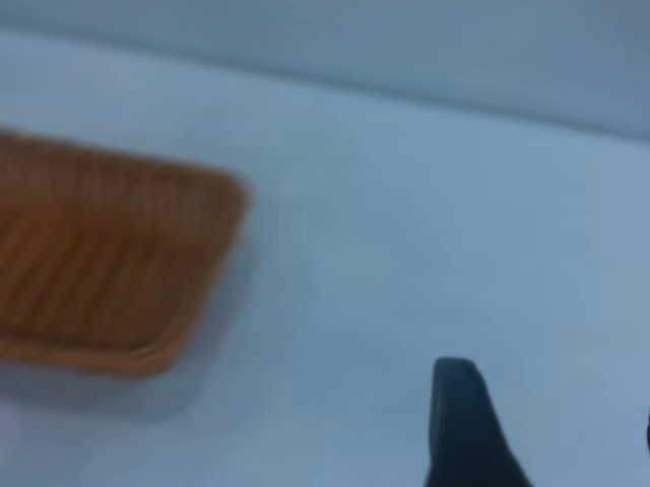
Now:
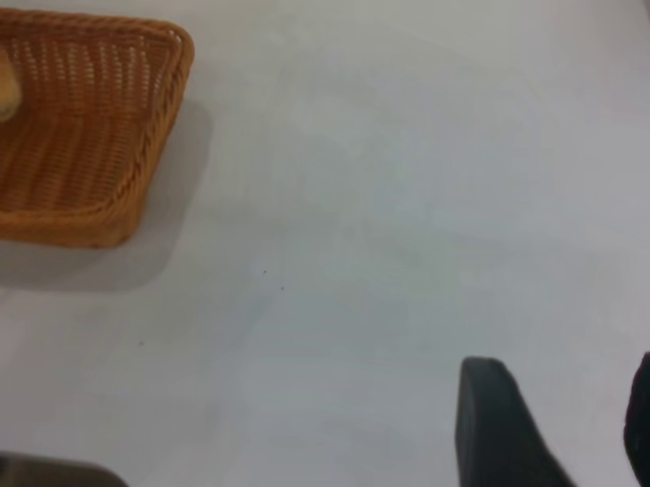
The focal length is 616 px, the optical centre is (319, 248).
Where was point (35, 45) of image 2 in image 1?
[107, 182]
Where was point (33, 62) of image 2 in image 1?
[103, 195]
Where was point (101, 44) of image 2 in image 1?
[166, 186]
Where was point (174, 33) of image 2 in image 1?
[232, 184]
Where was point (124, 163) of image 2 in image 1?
[174, 292]
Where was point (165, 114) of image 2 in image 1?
[218, 257]
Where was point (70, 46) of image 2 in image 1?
[139, 186]
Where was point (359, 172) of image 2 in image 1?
[389, 314]
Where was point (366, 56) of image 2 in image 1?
[401, 201]
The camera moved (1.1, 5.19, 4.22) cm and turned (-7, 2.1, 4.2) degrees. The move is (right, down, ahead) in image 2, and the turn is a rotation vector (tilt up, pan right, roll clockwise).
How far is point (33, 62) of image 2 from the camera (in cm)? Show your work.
Same point in image 1: (103, 195)
Lens distortion: small
With the camera's turn undone = (103, 195) rotated by (7, -2.1, -4.2) degrees = (67, 134)
Shift in y = 134 - 62 = 72 px
Pixels from centre = 134 - 248 = -114 px
Depth = (focal length * move down - pixels from centre * move ahead) / shift = (616 * 5.19 - (-114) * 4.22) / 72 = (3197.04 - (-481.08)) / 72 = 3678.12 / 72 = 51.1 cm
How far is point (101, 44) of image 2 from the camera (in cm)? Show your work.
Same point in image 1: (166, 186)
Lens distortion: small
With the camera's turn undone = (166, 186) rotated by (7, -2.1, -4.2) degrees = (132, 120)
Shift in y = 120 - 44 = 76 px
Pixels from centre = 120 - 248 = -128 px
Depth = (focal length * move down - pixels from centre * move ahead) / shift = (616 * 5.19 - (-128) * 4.22) / 76 = (3197.04 - (-540.16)) / 76 = 3737.2 / 76 = 49.2 cm
